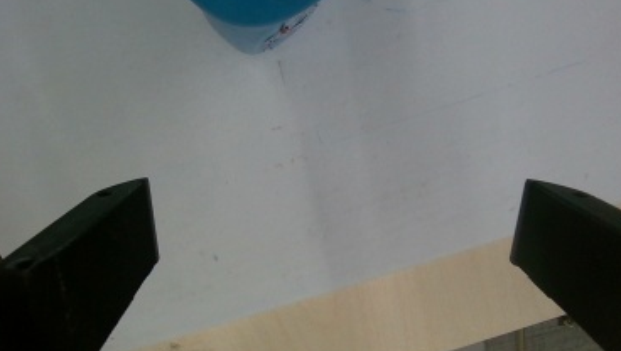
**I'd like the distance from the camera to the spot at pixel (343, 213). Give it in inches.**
11.2

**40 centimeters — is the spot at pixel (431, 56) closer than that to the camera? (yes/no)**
yes

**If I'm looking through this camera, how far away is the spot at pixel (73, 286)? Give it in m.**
0.062

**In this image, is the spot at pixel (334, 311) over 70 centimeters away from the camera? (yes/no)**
no

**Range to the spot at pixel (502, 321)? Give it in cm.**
33.1

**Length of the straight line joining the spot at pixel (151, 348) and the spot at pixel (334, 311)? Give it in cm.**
15.4

